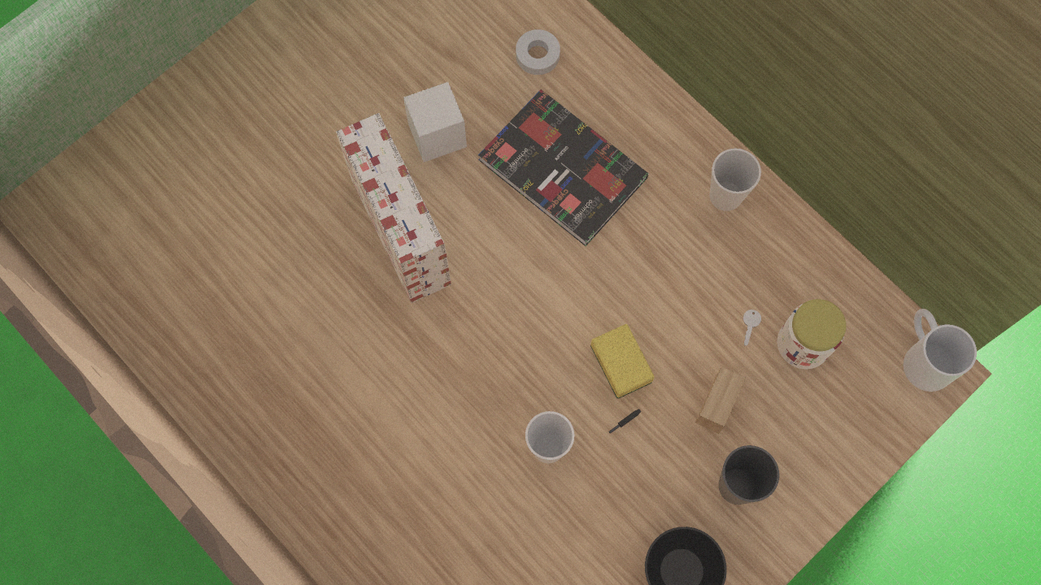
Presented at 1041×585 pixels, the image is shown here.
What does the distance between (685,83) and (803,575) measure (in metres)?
1.05

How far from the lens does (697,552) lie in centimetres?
168.2

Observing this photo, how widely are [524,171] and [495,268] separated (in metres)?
0.15

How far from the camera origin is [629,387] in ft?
5.66

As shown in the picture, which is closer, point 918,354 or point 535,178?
point 918,354

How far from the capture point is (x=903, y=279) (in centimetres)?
251.0

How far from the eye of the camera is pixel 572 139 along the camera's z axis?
1.85 metres

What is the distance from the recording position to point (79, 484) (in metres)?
2.53

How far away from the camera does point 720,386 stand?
1.71m

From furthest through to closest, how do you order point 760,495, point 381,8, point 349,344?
point 381,8 > point 349,344 > point 760,495

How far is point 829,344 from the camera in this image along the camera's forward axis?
1.67m

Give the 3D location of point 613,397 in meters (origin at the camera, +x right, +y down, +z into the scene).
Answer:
(0.131, 0.148, 1.754)

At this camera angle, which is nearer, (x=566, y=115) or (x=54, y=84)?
(x=54, y=84)

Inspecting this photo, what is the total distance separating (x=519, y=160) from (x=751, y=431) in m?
0.52

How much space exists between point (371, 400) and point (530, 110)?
0.49m

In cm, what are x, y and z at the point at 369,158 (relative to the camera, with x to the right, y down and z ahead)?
(-20.2, -17.9, 167.0)

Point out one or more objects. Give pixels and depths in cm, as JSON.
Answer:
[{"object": "jar", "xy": [812, 334], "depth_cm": 167.4}, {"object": "mug", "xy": [942, 353], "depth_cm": 177.1}]

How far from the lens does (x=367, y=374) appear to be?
69.42 inches
